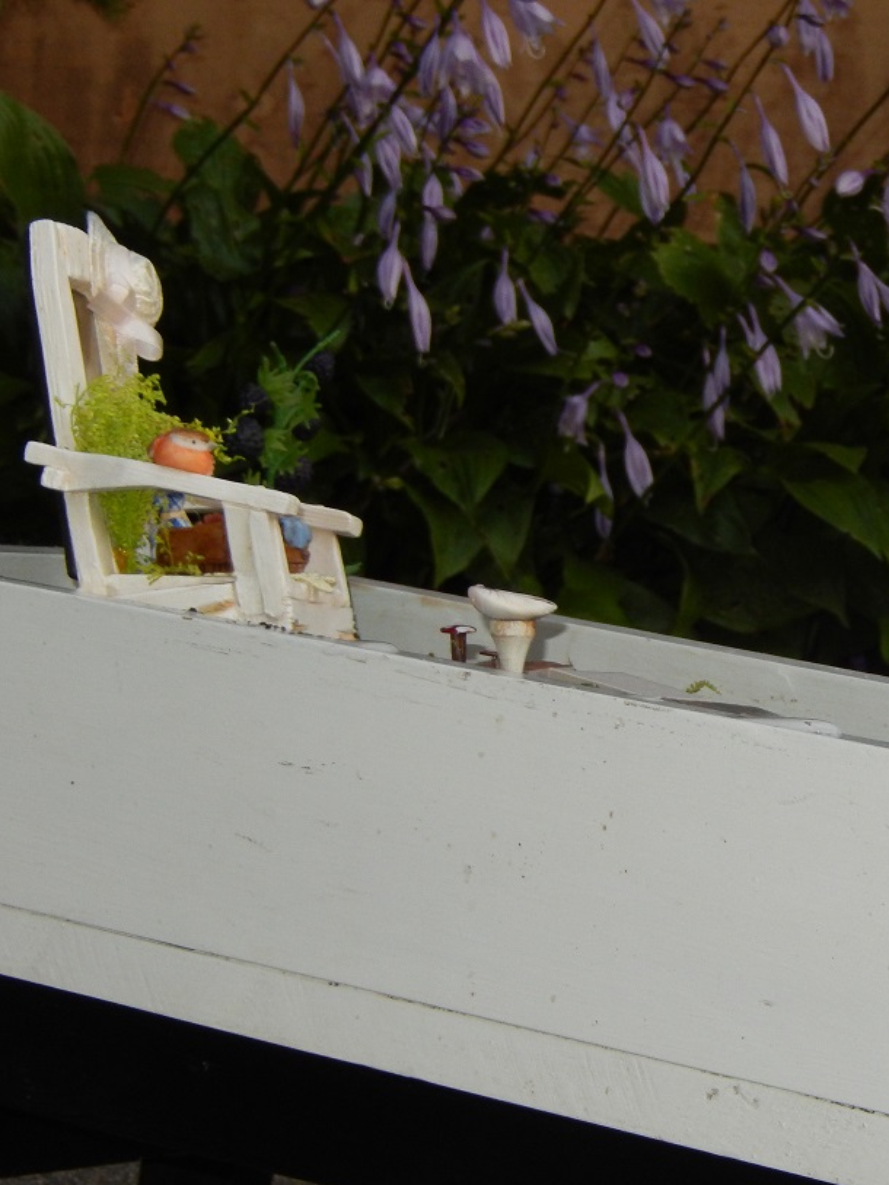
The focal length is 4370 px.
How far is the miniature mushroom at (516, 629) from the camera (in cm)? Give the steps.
Endpoints: (512, 592), (512, 673)
True size ~ 2.2 cm
Size in the image = 673 - 592 = 81 px
Depth = focal length * true size / size in the image = 4370 * 2.2 / 81 = 118.7 cm
